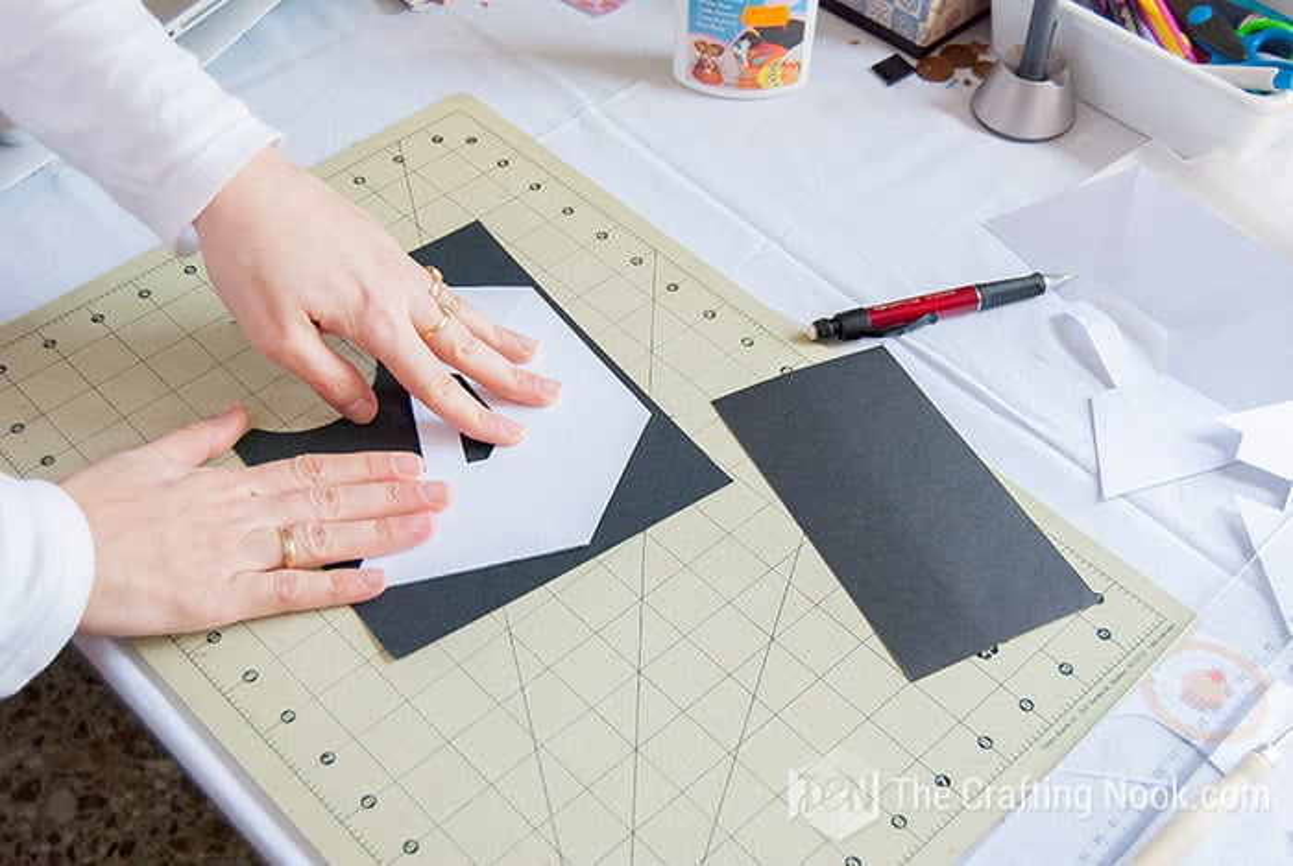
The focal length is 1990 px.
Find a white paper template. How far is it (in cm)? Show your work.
Pixel: (527, 471)
Opposite edges: (460, 571), (590, 349)
Apparent size = sqrt((590 - 460)^2 + (571 - 349)^2) = 257 px
Real size ≈ 12.3 cm
Depth = focal length * real size / apparent size = 1990 * 12.3 / 257 = 95.2 cm
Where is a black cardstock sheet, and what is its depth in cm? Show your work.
Pixel: (497, 586)
Opposite edges: (250, 464), (712, 464)
Apparent size = 712 - 250 = 462 px
Real size ≈ 22.0 cm
Depth = focal length * real size / apparent size = 1990 * 22.0 / 462 = 94.8 cm
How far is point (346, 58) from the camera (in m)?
1.166
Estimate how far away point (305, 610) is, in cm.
90.2
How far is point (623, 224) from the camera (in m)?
1.072
